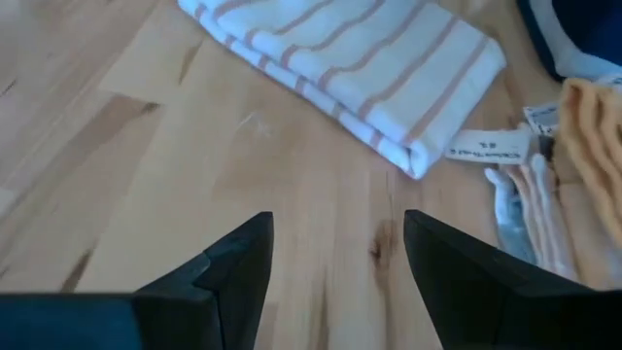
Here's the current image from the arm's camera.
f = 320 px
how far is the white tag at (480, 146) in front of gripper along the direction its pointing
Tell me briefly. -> Estimated 4.6 inches.
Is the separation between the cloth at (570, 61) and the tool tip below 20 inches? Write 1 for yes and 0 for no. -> 1
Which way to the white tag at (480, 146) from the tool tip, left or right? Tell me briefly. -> Easy: right.
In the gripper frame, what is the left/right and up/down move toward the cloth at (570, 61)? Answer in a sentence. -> The gripper should go 9.5 inches right and 2.1 inches up.
